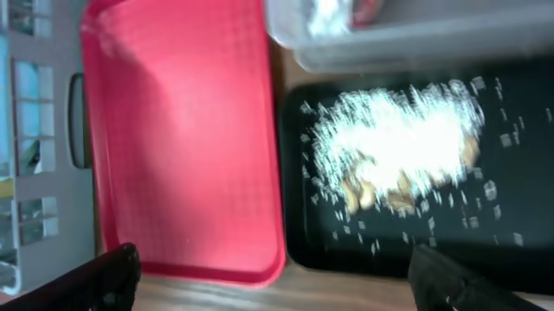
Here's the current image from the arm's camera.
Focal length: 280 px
Prompt: Please report the left/right offset of the black tray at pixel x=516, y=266 from the gripper. Use inches.
Response: 8.4 inches to the right.

Prompt: How far is the black tray beyond where the jaws currently end, along the gripper axis? Use inches.
Response: 4.4 inches.

